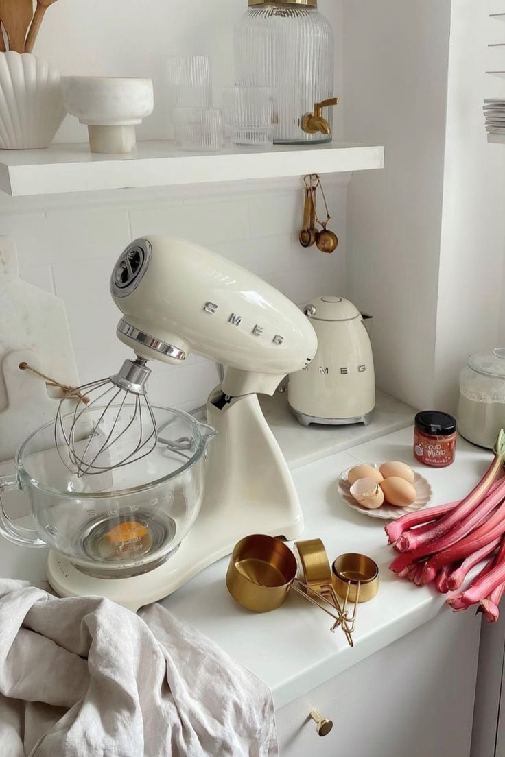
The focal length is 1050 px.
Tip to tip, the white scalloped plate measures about 15 cm.
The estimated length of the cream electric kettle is 23 cm.
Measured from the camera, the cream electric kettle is 185 cm away.
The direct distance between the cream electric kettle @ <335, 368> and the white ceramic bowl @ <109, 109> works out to 64 cm.
